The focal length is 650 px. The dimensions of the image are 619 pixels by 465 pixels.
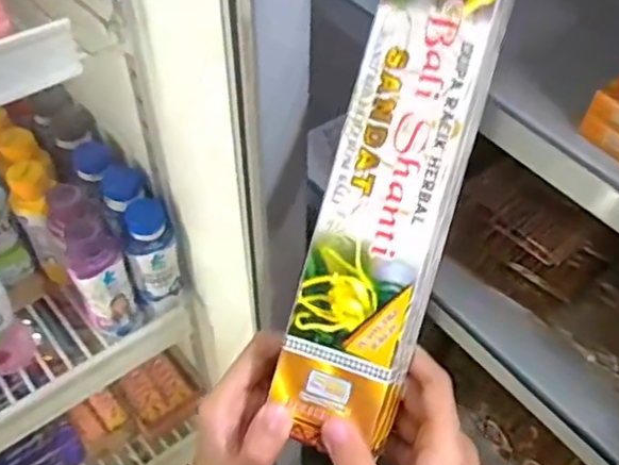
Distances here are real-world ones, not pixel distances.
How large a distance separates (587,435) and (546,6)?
1.797 feet

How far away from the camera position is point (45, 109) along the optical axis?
2.384 ft

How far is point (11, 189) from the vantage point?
2.113 ft

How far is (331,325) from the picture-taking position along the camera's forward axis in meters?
0.314

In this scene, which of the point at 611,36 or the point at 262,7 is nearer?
the point at 262,7

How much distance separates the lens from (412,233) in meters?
0.306

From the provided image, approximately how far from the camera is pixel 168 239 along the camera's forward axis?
0.624 meters

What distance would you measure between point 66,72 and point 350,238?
0.250 meters

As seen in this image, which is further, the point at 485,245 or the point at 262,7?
the point at 485,245

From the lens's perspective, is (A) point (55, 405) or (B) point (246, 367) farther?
(A) point (55, 405)

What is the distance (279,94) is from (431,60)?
9.8 cm

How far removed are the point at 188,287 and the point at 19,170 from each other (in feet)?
0.649

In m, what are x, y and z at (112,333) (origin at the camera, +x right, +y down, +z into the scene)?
(-0.200, 0.103, 0.665)

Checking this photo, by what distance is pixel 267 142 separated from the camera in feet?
1.287

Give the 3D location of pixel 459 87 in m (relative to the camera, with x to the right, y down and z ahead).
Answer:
(0.070, -0.067, 0.304)

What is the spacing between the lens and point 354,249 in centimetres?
31.4

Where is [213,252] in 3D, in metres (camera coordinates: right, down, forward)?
(-0.099, 0.021, 0.675)

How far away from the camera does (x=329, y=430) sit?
0.302 meters

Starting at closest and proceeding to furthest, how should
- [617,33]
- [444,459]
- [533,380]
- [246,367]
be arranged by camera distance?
[444,459], [246,367], [533,380], [617,33]

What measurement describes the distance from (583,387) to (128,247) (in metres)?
0.453

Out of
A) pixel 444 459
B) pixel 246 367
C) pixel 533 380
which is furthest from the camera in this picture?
pixel 533 380

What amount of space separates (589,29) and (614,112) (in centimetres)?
46.8

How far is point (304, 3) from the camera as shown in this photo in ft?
1.149
